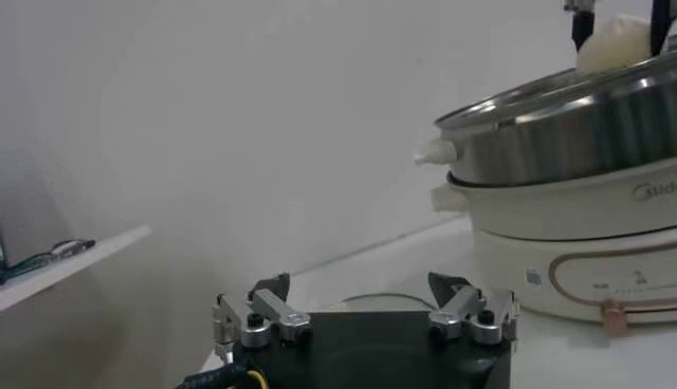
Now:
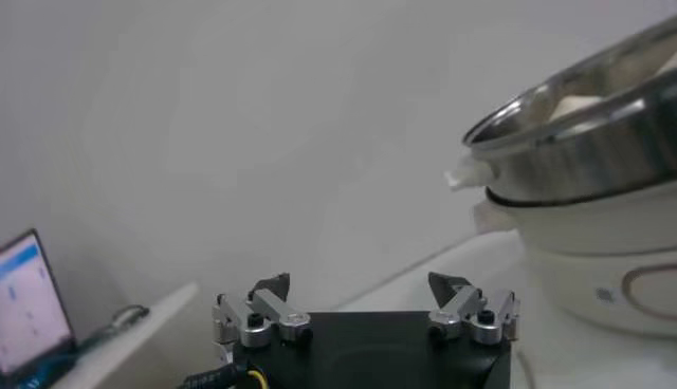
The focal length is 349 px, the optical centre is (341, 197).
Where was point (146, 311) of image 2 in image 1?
[91, 242]
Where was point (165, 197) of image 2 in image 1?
[131, 134]
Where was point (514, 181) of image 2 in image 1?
[474, 163]
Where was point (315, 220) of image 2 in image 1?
[281, 185]
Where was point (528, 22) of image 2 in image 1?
[517, 32]
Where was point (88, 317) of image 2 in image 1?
[25, 246]
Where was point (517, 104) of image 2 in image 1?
[491, 102]
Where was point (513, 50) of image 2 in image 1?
[499, 56]
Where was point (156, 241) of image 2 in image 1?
[113, 178]
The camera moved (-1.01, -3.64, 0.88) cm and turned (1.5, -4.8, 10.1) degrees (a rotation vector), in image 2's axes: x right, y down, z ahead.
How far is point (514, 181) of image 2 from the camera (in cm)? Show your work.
Match in image 1: (474, 163)
Lens distortion: small
Corrected for the turn = (474, 163) rotated by (-1.5, 4.8, -10.1) degrees = (500, 145)
Parallax in y = 145 - 181 = -36 px
Pixels from centre = 145 - 197 = -52 px
Depth = (focal length · move down - pixels from centre · move ahead) / parallax = (349 · (-3.64) - (-52) · 0.88) / (-36) = (-1270.36 - (-45.76)) / (-36) = -1224.6 / (-36) = 34.0 cm
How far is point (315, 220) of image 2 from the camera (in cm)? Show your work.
Match in image 1: (281, 185)
Lens distortion: small
Corrected for the turn = (281, 185) rotated by (-1.5, 4.8, -10.1) degrees = (310, 202)
Parallax in y = 202 - 220 = -18 px
Pixels from centre = 202 - 197 = 5 px
Depth = (focal length · move down - pixels from centre · move ahead) / parallax = (349 · (-3.64) - 5 · 0.88) / (-18) = (-1270.36 - 4.4) / (-18) = -1274.76 / (-18) = 70.8 cm
